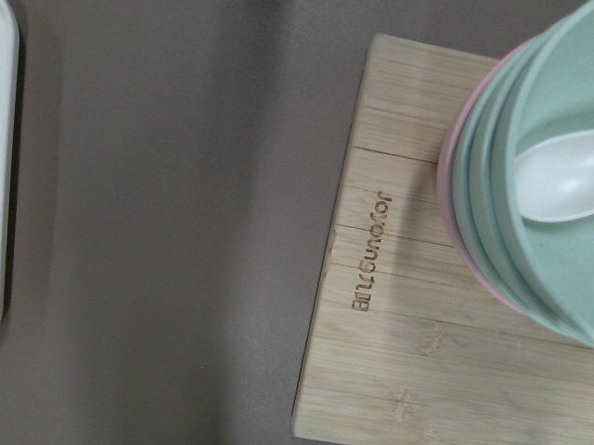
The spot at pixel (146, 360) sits 267 millimeters from the camera.
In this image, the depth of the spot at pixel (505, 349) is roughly 258 millimeters.
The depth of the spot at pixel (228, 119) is 253 millimeters.
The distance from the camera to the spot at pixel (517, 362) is 260 millimeters.
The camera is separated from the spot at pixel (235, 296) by 265 millimeters.
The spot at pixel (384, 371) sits 256 millimeters from the camera.
